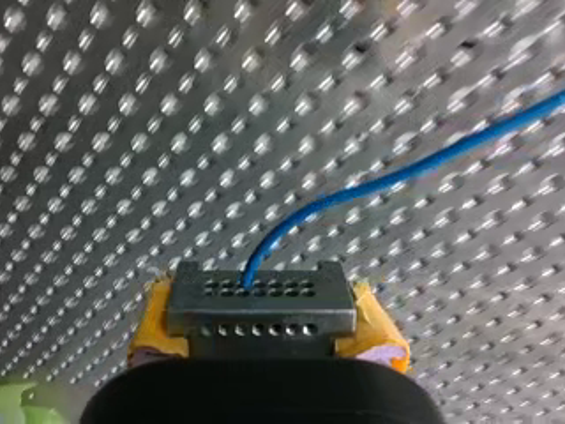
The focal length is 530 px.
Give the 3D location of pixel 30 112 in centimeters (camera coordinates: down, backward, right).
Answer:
(-4.7, -24.8, -11.9)

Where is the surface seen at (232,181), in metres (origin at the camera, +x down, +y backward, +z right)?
(-0.015, -0.256, -0.024)

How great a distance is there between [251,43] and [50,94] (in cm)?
9.9

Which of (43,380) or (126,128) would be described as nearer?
(126,128)

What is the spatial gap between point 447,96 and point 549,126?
1.64 inches

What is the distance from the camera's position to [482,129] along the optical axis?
21.4 centimetres

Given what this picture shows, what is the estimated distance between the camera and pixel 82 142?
0.254 metres

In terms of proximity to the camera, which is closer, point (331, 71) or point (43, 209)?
point (331, 71)

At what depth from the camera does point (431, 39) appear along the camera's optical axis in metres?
0.202

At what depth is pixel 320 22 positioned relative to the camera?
204 mm

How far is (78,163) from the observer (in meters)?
0.263

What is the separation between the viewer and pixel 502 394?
326mm

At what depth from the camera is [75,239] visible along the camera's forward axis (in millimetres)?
298

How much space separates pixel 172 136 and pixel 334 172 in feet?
0.251

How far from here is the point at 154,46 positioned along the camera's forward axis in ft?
0.717

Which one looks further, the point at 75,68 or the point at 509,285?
the point at 509,285

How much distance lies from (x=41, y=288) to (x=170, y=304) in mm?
248
